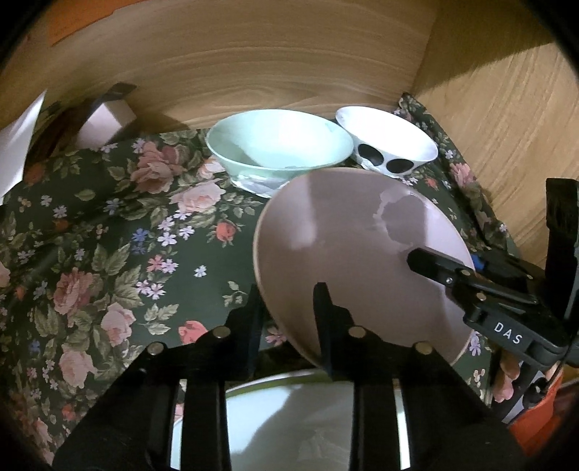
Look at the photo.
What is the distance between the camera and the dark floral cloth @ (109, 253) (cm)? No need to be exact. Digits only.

15

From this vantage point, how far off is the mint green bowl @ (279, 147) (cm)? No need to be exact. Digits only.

26

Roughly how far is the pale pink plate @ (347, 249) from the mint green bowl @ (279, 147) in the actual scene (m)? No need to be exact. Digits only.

0.16

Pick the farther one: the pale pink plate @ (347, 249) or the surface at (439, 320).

pale pink plate @ (347, 249)

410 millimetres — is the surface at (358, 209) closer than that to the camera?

yes

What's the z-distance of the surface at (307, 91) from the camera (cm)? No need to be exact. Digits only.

26

